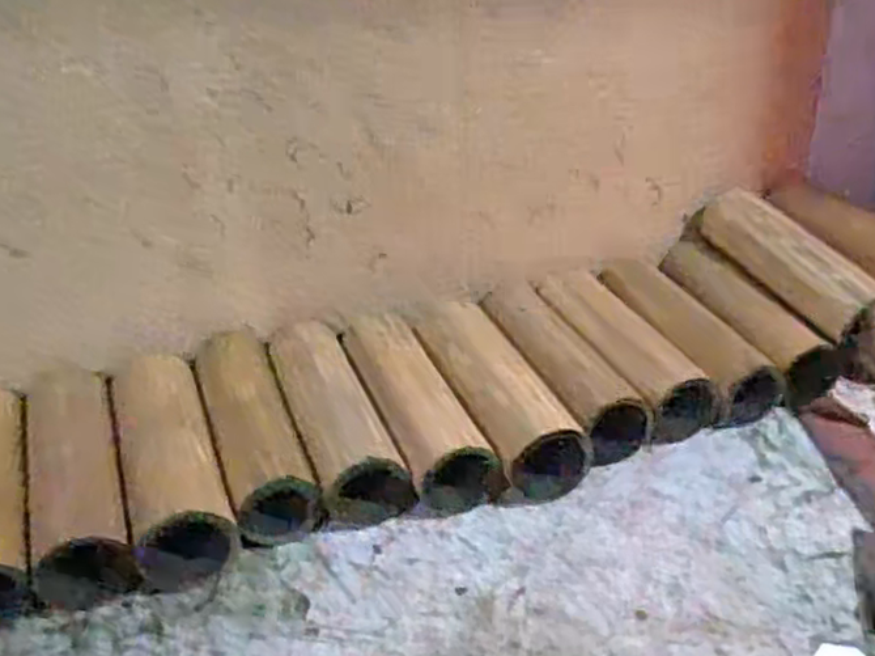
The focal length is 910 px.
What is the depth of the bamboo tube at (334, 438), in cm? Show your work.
Opposite edges: (310, 321), (374, 524)
Real size ≈ 14.6 cm
Apparent size = √((374 − 310)² + (524 − 321)²) = 213 px
Distance from the camera = focal length × real size ÷ apparent size = 910 × 14.6 ÷ 213 = 62.4 cm
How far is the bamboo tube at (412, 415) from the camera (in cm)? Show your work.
Opposite edges: (378, 314), (471, 509)
Real size ≈ 14.8 cm
Apparent size = √((471 − 378)² + (509 − 314)²) = 216 px
Distance from the camera = focal length × real size ÷ apparent size = 910 × 14.8 ÷ 216 = 62.4 cm
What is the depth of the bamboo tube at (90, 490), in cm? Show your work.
Opposite edges: (50, 376), (91, 606)
Real size ≈ 14.6 cm
Apparent size = √((91 − 50)² + (606 − 376)²) = 234 px
Distance from the camera = focal length × real size ÷ apparent size = 910 × 14.6 ÷ 234 = 56.8 cm
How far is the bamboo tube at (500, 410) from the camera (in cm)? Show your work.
Opposite edges: (456, 300), (562, 496)
Real size ≈ 15.8 cm
Apparent size = √((562 − 456)² + (496 − 300)²) = 223 px
Distance from the camera = focal length × real size ÷ apparent size = 910 × 15.8 ÷ 223 = 64.5 cm
